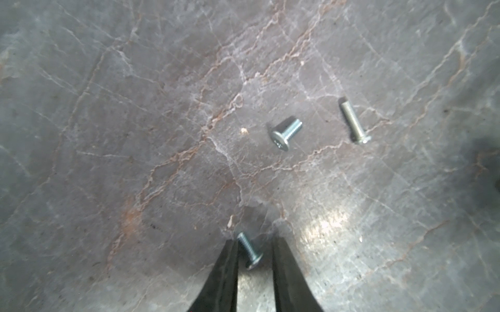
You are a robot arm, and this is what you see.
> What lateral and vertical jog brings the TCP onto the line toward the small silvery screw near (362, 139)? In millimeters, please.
right by 56 mm / up by 53 mm
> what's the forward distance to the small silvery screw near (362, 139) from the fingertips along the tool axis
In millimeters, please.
around 19 mm
